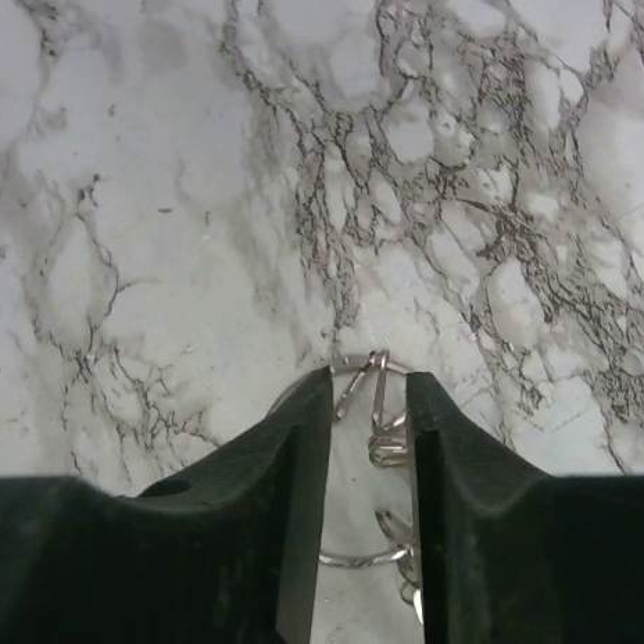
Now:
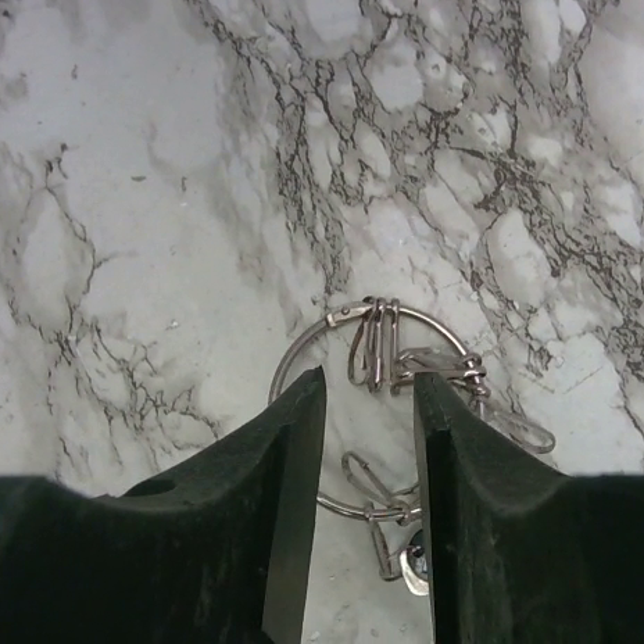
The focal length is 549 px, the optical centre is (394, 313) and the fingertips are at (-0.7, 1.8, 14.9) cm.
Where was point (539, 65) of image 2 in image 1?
[540, 130]
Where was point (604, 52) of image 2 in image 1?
[598, 121]
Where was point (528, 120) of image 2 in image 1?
[528, 178]
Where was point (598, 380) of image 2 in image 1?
[585, 421]
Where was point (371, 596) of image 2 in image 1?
[363, 618]
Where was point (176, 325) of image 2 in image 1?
[192, 350]
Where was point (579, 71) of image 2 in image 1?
[576, 137]
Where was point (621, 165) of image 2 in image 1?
[611, 224]
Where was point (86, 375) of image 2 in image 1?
[102, 393]
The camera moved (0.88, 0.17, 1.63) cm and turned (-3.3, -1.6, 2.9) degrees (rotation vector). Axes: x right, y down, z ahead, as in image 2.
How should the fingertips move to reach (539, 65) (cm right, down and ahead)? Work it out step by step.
Same point in image 1: (540, 130)
Lens distortion: small
Without the rotation = (540, 130) rotated by (3.3, 1.6, -2.9) degrees = (549, 85)
Parallax in y = 85 - 65 = 20 px
Pixels from centre = 85 - 313 = -228 px
Depth = (focal length * move down - pixels from centre * move ahead) / parallax = (549 * 0.17 - (-228) * 1.63) / 20 = (93.33 - (-371.64)) / 20 = 464.97 / 20 = 23.2 cm
Right of the camera = (x - centre x) * depth / focal length = (539 - 394) * 23.2 / 549 = 6.1 cm
Down from the camera = (y - centre y) * depth / focal length = (65 - 313) * 23.2 / 549 = -10.5 cm
Offset = (right, down, depth) - fingertips = (6.1, -10.5, 23.2) - (-0.7, 1.8, 14.9) = (6.8, -12.3, 8.3) cm
Between the fingers? no
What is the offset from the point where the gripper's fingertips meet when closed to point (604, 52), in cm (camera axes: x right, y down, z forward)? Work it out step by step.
Same point in image 1: (598, 121)
Lens distortion: small, but the parallax is too slight for a reliable depth
Estimated depth ~ 23.2 cm
Right of the camera ~ 9.0 cm
Down from the camera ~ -11.2 cm
Offset = (right, down, depth) - fingertips = (9.0, -11.2, 23.2) - (-0.7, 1.8, 14.9) = (9.7, -13.0, 8.3) cm
Between the fingers? no
